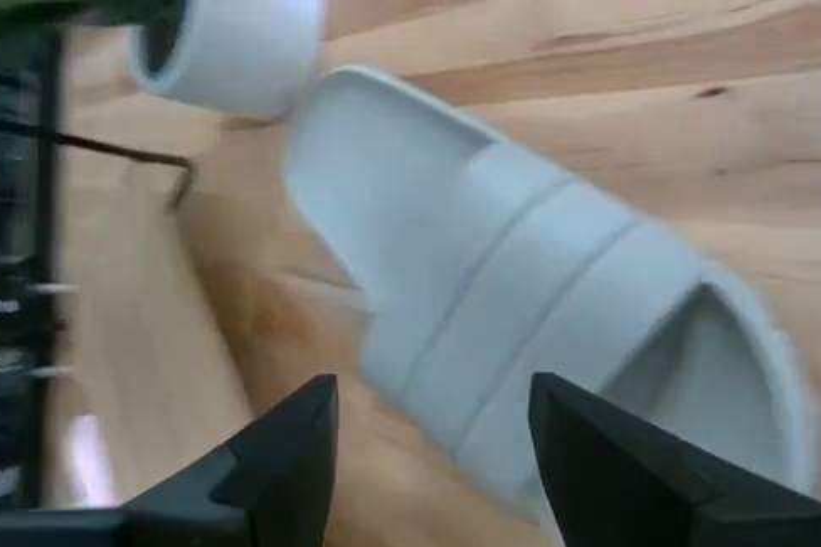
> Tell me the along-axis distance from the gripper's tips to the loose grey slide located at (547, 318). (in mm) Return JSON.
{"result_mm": 47}
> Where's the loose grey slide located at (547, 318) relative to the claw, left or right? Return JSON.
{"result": "right"}
